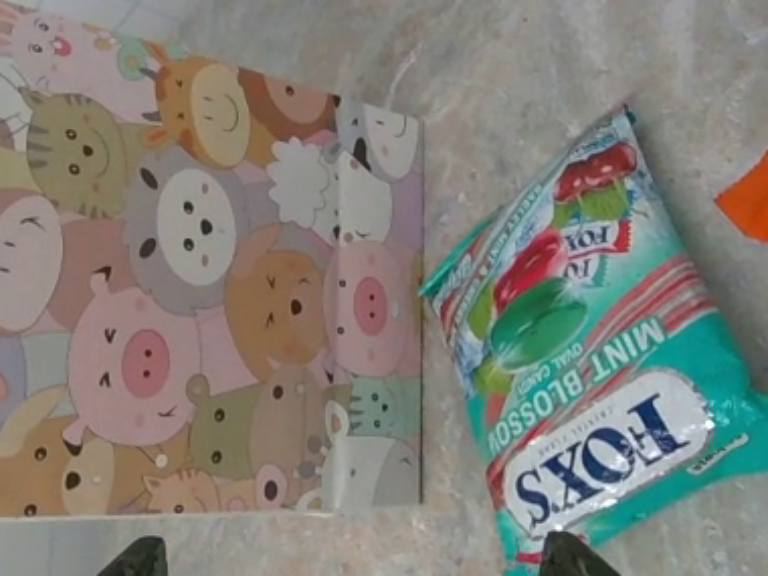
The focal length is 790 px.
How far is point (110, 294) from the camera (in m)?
0.308
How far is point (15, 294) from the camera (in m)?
0.286
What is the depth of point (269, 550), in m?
0.516
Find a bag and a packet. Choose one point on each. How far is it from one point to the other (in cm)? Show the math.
Bag: pixel (124, 271), depth ≈ 31.3 cm
Packet: pixel (609, 397), depth ≈ 28.1 cm
Offset across the image ≈ 18.6 cm
Depth offset = 31.3 − 28.1 = 3.2 cm
Total distance = √(offset across the image² + depth offset²) = √(18.6² + 3.2²) = 18.9 cm
